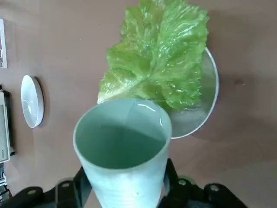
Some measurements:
Judging by depth only, is the point at <87, 54> nearer to the viewer than the lettuce seen at <158, 56>?
[A] No [B] Yes
A
the point at <204, 54> further from lens than the point at <33, 53>
[A] No [B] Yes
A
Let me know the depth of the smaller grey dish seen at <200, 115>.
[A] 0.059 m [B] 0.282 m [C] 0.167 m [D] 0.099 m
C
